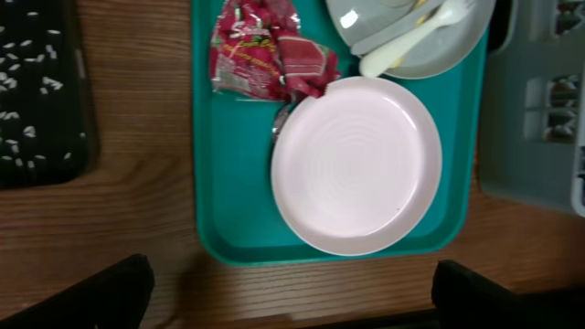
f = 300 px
Q: Should the end effector go left or right so it's aligned with the red wrapper?
(A) right
(B) left
A: (B)
Q: Quick check: fingertips to the red wrapper, along the approach axis, how far?
(A) 0.098 metres
(B) 0.208 metres
A: (B)
Q: vertical offset, wrist-cam image, gripper line to the red wrapper
(A) up: 0.035 metres
(B) down: 0.035 metres
A: (A)
